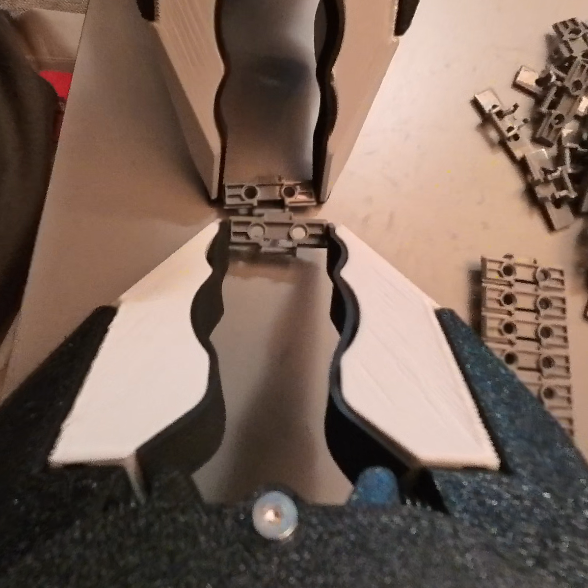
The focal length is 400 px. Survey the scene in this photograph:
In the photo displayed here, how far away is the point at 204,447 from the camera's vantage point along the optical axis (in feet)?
0.243

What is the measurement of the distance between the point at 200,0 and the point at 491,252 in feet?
0.496

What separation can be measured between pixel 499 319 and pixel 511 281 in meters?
0.017

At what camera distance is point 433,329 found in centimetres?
9.0

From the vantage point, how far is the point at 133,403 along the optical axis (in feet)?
0.237

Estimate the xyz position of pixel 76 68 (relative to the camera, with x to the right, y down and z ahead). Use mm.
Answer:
(-94, -98, 161)

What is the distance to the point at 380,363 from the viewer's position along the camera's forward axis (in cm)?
8.1

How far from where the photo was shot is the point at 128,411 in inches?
2.78

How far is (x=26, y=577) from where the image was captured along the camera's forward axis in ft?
0.158

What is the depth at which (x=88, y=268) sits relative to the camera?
0.498ft

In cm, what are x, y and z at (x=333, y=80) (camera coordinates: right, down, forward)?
(1.3, -7.3, 12.9)

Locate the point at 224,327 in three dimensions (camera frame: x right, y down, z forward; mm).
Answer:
(-28, 12, 157)

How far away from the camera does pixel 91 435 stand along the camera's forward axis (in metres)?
0.067

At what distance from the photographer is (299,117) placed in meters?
0.174

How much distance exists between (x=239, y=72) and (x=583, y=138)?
170 mm
